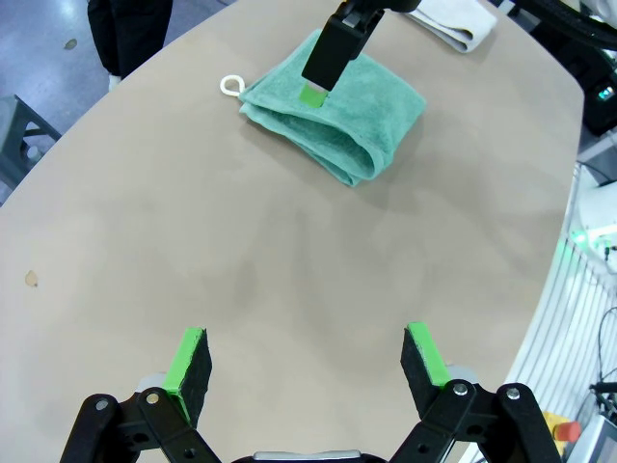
**Measure how far the spot at pixel (x=102, y=425) and the spot at pixel (x=75, y=299) are from each other. Use millimeters. Leave out the unit.**
275

**Please report the distance between the lens and the spot at pixel (x=505, y=340). Use millimeters. Leave out the unit.**
366

**How much is the distance from the spot at pixel (x=433, y=160) to the spot at pixel (x=313, y=178)? Use millimeters. Leave out the unit.**
158

**How far is the spot at pixel (x=505, y=340) located from the spot at pixel (x=376, y=423)? Use millimeters. Leave out the unit.**
190

**What's the camera's distance to the spot at pixel (x=433, y=160)? Use millimeters. Leave out the unit.**
409

**How far does the spot at pixel (x=376, y=423) lie from the point of view of this shot? Use millimeters. Leave out the unit.**
313

